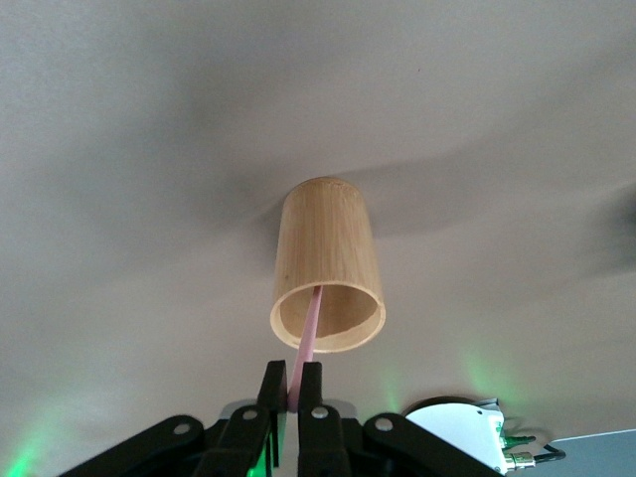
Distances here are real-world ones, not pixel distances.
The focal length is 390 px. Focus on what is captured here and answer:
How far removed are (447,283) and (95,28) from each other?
395 mm

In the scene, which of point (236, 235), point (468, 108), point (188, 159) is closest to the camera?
point (468, 108)

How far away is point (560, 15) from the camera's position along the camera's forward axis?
0.854 ft

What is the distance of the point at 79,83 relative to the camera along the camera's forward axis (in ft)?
0.94

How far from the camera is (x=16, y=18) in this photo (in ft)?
0.85

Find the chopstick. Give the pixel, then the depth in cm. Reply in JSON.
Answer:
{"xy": [307, 338], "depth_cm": 19.2}

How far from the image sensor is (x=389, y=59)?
278mm

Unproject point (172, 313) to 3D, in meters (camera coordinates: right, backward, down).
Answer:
(-0.179, -0.464, 0.089)

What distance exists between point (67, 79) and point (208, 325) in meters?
0.30

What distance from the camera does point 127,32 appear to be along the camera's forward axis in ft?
0.87

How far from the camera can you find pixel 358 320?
0.30m

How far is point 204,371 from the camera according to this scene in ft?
1.80

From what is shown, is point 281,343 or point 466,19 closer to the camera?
point 466,19

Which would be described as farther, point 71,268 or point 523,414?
point 523,414

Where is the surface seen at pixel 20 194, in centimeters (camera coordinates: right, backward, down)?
(-27.7, -35.2, -4.2)

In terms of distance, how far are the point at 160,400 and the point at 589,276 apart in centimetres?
62.0

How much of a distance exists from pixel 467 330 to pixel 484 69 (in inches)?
12.83

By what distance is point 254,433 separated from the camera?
0.355 ft
